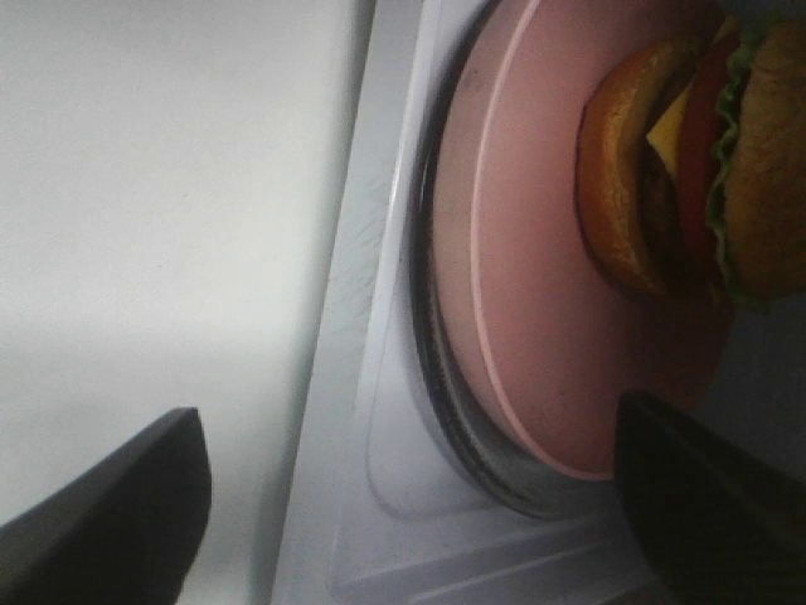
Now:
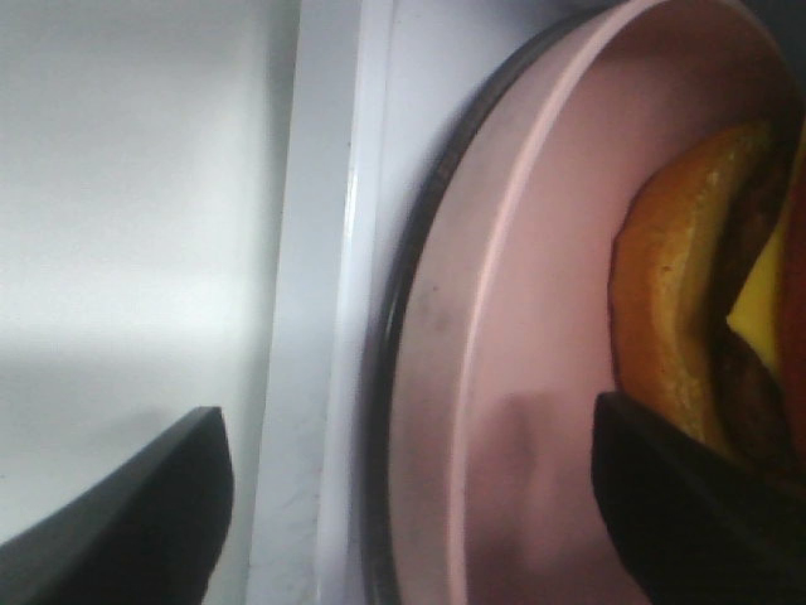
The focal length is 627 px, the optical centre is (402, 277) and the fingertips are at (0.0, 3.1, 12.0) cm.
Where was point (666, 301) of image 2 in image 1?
[613, 135]
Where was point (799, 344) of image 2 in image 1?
[690, 152]
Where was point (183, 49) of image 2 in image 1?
out of view
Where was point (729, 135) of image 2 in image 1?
[671, 38]
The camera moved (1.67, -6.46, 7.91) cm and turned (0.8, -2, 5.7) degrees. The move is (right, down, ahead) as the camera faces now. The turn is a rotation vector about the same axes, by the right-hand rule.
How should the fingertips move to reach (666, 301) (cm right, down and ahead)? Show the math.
In image 1: (613, 135)
Lens distortion: small
With the camera's turn undone = (613, 135) rotated by (-0.8, 2, -5.7) degrees = (622, 121)
Shift in y = 121 − 301 = -180 px
Pixels from centre = 121 − 277 = -156 px
Depth = (focal length × move down − pixels from centre × move ahead) / shift = (627 × (-6.46) − (-156) × 7.91) / (-180) = (-4050.42 − (-1233.96)) / (-180) = -2816.46 / (-180) = 15.6 cm
Right of the camera = (x − centre x) × depth / focal length = (666 − 402) × 15.6 / 627 = 6.6 cm
Down from the camera = (y − centre y) × depth / focal length = (301 − 277) × 15.6 / 627 = 0.6 cm
Offset = (right, down, depth) − fingertips = (6.6, 0.6, 15.6) − (0.0, 3.1, 12.0) = (6.6, -2.5, 3.6) cm
Would the fingertips close on that exact spot? no
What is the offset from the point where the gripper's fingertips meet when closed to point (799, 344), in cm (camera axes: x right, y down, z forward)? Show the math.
In image 1: (690, 152)
Lens distortion: small
With the camera's turn undone = (690, 152) rotated by (-0.8, 2, -5.7) degrees = (702, 130)
Shift in y = 130 − 344 = -214 px
Pixels from centre = 130 − 277 = -147 px
Depth = (focal length × move down − pixels from centre × move ahead) / shift = (627 × (-6.46) − (-147) × 7.91) / (-214) = (-4050.42 − (-1162.77)) / (-214) = -2887.65 / (-214) = 13.5 cm
Right of the camera ≈ 8.4 cm
Down from the camera ≈ 1.4 cm
Offset = (right, down, depth) − fingertips = (8.4, 1.4, 13.5) − (0.0, 3.1, 12.0) = (8.4, -1.7, 1.5) cm
Would the fingertips close on that exact spot? no
